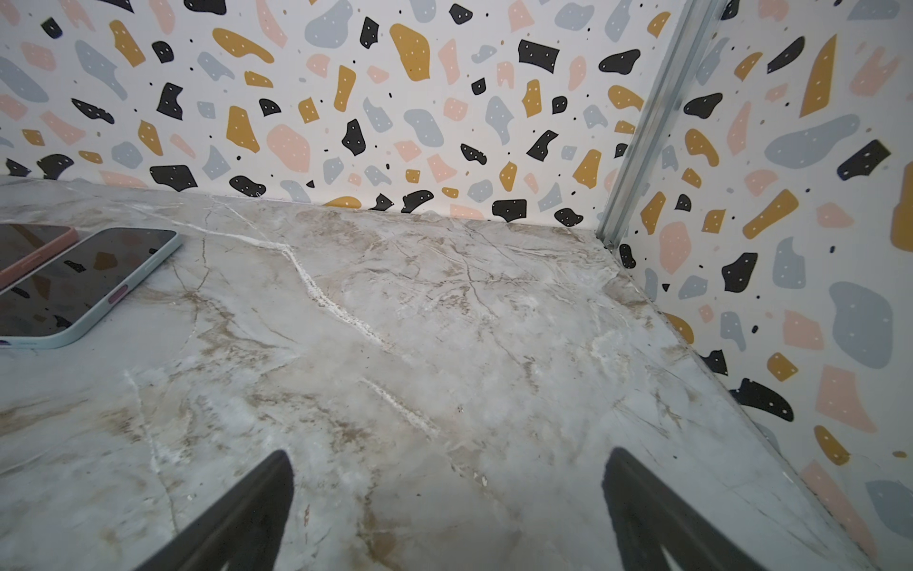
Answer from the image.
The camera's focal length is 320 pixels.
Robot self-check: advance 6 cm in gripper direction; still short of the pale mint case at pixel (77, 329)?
Yes.

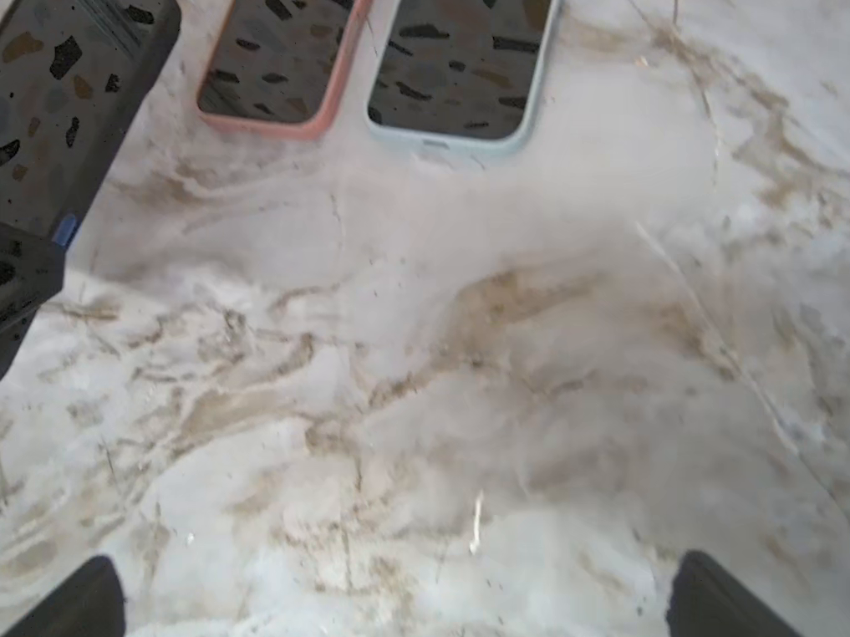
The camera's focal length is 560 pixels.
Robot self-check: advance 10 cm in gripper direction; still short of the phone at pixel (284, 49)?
Yes.

